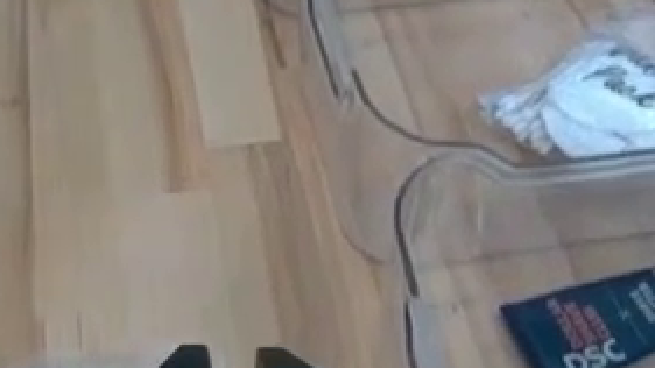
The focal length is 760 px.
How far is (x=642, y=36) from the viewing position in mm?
474

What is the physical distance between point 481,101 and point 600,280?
0.386 ft

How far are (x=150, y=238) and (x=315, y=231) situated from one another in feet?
0.27

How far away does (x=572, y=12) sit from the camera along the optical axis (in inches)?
19.20

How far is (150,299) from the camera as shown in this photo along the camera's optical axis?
345 millimetres

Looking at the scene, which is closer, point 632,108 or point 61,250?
point 61,250

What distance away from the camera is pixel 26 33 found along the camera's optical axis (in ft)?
1.42

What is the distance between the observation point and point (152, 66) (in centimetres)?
43.0

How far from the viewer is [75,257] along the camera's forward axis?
1.157 feet

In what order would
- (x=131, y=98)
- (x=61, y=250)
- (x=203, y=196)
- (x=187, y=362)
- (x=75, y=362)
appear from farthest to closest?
1. (x=131, y=98)
2. (x=203, y=196)
3. (x=61, y=250)
4. (x=75, y=362)
5. (x=187, y=362)

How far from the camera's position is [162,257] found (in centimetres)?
35.9

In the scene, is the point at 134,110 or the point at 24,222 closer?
the point at 24,222

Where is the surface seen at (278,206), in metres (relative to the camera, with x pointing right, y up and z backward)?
(-0.026, -0.011, -0.385)

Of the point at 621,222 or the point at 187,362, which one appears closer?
the point at 187,362

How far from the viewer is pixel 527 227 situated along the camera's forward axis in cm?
39.5

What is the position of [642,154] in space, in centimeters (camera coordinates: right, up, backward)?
(12.2, 1.0, -33.3)

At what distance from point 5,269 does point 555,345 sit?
25.4cm

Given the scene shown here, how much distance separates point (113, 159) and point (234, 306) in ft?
0.35

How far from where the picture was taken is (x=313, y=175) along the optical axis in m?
0.40

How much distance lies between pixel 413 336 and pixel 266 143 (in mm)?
132

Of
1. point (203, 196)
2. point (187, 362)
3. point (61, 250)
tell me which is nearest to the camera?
point (187, 362)

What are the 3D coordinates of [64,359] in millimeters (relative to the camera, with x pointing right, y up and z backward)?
(-118, -79, -322)

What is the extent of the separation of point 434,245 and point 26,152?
0.707ft
